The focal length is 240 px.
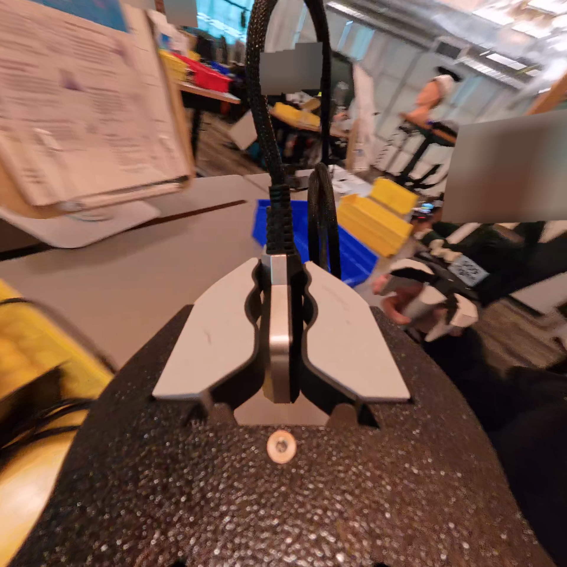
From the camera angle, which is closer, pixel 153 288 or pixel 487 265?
pixel 487 265

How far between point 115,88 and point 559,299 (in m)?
4.724

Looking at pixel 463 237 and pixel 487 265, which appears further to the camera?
pixel 463 237

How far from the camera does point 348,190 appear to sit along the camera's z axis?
1473 millimetres

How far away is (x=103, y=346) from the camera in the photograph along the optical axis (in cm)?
32.1

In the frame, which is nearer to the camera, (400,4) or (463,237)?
(463,237)

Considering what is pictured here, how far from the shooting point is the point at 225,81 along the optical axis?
1969 mm

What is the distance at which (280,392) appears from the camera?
3.74 inches

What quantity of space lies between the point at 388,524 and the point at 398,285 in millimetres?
320

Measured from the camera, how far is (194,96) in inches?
72.96

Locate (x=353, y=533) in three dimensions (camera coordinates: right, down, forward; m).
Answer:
(0.011, 0.041, 0.039)

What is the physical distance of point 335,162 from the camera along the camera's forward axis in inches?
186.27

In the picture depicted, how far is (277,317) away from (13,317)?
0.297 metres

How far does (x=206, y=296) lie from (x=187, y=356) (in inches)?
1.20

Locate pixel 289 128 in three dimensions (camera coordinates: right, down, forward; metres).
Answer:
(0.091, -2.236, 3.421)

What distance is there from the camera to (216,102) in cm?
200.8

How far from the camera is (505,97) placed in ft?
14.949
